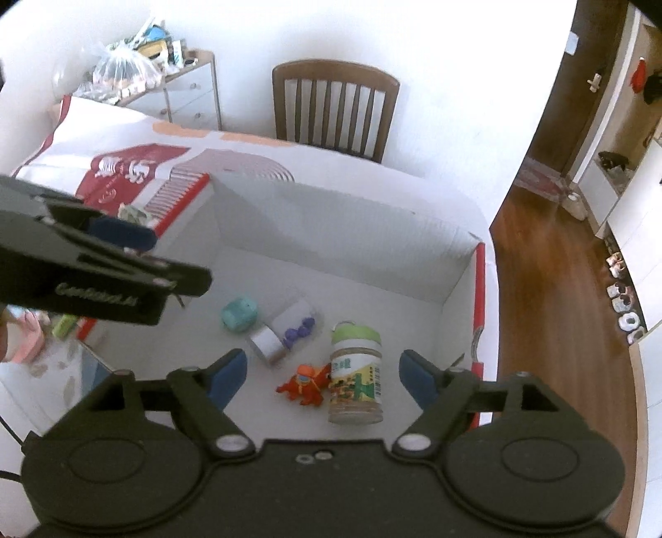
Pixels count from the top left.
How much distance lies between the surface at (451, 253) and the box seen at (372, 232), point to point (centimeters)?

about 7.7 centimeters

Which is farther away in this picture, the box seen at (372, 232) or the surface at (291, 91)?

the surface at (291, 91)

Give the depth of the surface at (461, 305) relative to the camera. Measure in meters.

about 0.252 meters

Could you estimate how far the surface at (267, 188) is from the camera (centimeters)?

about 28.4 centimeters

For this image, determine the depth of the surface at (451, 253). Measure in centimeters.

about 26.9 centimeters

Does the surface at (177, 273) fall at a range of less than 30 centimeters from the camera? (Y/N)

Y

